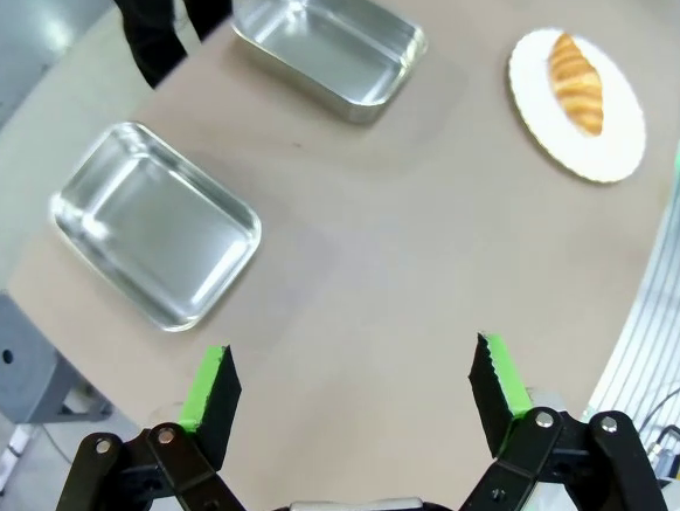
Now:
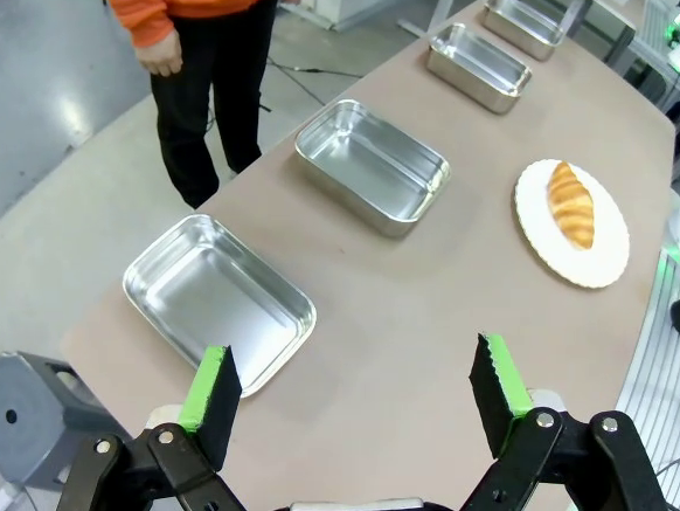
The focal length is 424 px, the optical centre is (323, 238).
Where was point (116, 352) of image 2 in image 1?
[61, 289]
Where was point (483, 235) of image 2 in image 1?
[470, 117]
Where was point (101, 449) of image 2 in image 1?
on the gripper
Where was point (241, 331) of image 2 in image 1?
[188, 249]
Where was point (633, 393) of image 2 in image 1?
[647, 302]
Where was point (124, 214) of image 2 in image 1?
[105, 123]
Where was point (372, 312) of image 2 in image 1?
[336, 215]
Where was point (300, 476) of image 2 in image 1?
[262, 410]
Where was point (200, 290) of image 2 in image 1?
[139, 207]
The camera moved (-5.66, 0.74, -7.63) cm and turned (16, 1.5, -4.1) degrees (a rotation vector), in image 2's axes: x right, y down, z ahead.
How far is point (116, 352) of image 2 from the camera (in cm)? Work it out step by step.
In image 1: (61, 289)
Lens distortion: too large to triangulate
Depth by eye ≈ 42.1 cm
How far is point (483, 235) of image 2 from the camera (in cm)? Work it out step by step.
In image 1: (470, 117)
Lens distortion: too large to triangulate
Depth by eye ≈ 54.9 cm
